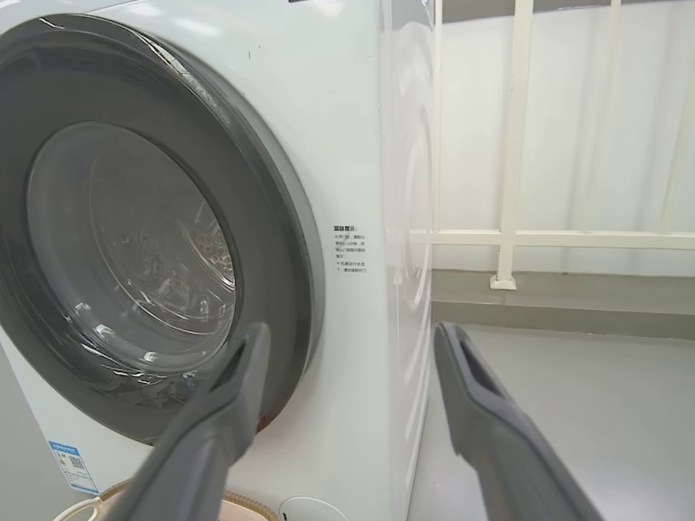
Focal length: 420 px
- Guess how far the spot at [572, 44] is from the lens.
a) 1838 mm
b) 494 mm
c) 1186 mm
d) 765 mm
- c)
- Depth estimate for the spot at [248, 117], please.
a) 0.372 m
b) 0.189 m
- a)
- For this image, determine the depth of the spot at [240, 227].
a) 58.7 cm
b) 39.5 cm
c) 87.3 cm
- b)
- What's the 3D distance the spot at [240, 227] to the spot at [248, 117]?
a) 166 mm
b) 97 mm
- b)
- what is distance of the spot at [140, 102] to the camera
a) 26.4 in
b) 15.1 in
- b)
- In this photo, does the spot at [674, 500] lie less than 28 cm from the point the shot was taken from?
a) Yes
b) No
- b)
